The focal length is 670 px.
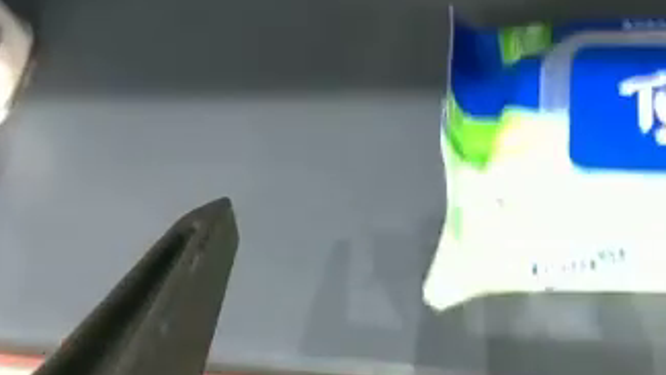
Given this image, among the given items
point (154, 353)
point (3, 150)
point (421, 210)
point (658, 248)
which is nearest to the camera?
point (154, 353)

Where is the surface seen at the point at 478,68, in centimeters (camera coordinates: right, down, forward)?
(6.4, -5.2, 29.2)

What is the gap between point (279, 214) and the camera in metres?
0.315

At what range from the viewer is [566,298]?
0.849ft

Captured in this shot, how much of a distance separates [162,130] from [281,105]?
0.206 ft

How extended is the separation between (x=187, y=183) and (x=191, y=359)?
0.237m

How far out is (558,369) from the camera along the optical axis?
0.246 m

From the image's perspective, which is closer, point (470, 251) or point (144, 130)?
point (470, 251)

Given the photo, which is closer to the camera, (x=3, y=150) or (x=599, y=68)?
(x=599, y=68)

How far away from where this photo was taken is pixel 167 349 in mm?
99

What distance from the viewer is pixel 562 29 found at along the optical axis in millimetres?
284

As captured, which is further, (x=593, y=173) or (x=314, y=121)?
(x=314, y=121)

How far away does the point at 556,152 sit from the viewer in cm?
25.0

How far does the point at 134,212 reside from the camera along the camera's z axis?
1.110ft

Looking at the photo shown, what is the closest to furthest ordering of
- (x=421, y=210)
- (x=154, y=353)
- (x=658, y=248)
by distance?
1. (x=154, y=353)
2. (x=658, y=248)
3. (x=421, y=210)

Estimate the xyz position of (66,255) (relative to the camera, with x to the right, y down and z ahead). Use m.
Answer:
(-0.124, 0.033, 0.337)

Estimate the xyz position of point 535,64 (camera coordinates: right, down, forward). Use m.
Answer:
(0.085, -0.051, 0.275)

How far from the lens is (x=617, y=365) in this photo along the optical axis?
9.41 inches

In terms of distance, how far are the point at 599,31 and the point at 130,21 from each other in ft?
0.850

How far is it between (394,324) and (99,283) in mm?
141

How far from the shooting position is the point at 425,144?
0.312m

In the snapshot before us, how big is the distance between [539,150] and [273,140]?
13.6 centimetres

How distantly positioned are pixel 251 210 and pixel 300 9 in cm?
12.0
